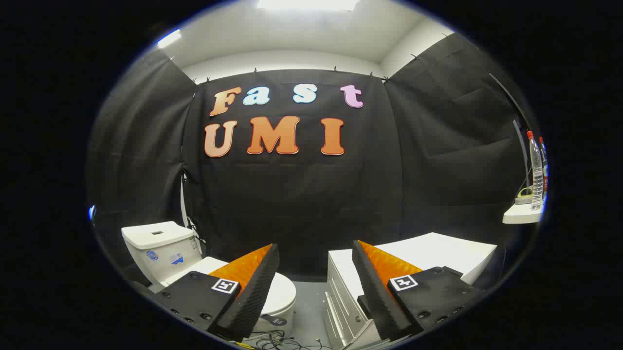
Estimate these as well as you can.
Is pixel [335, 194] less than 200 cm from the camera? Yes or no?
Yes.
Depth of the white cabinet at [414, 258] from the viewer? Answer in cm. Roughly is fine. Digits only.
37
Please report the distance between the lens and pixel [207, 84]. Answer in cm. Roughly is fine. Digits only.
108
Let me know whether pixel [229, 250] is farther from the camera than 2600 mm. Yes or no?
No.
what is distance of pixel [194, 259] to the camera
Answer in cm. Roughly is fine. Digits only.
51
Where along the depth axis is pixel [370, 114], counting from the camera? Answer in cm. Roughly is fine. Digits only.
111
